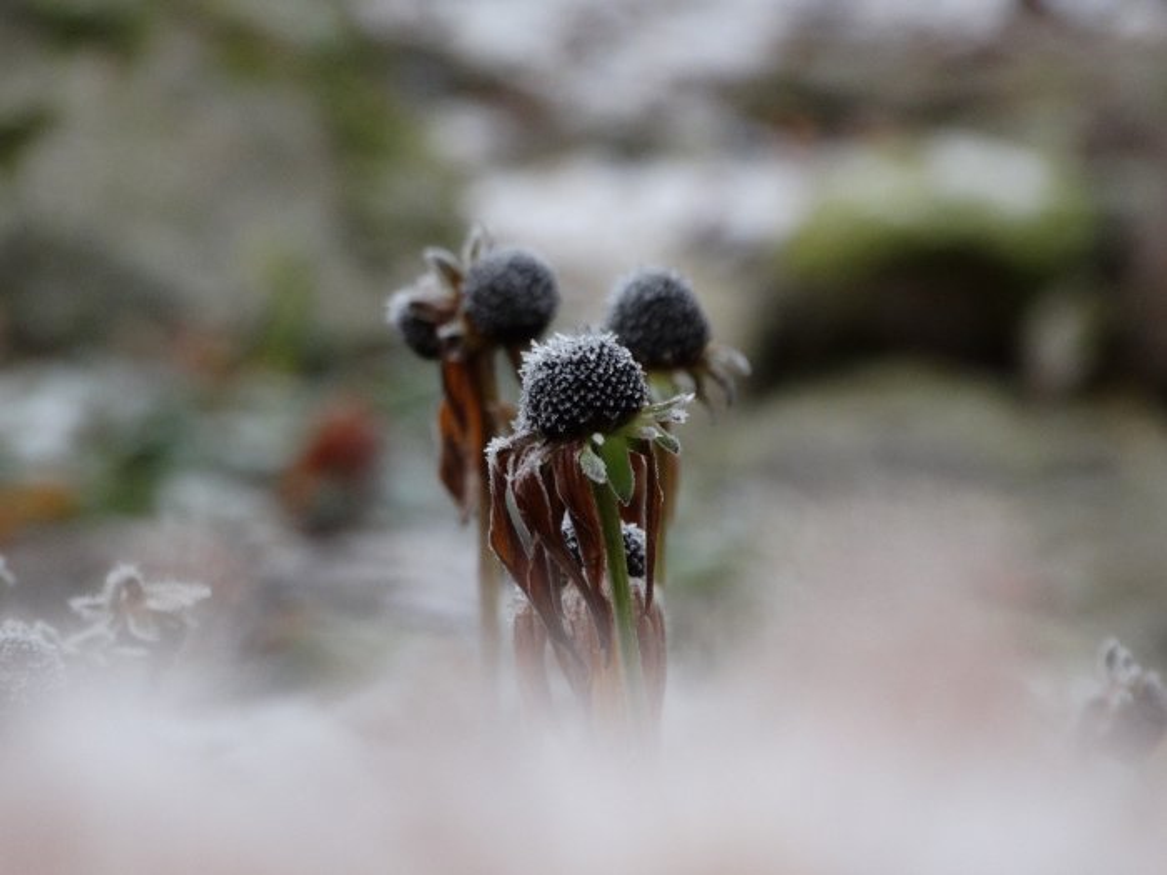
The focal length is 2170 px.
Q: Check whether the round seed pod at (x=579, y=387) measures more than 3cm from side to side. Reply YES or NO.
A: NO.
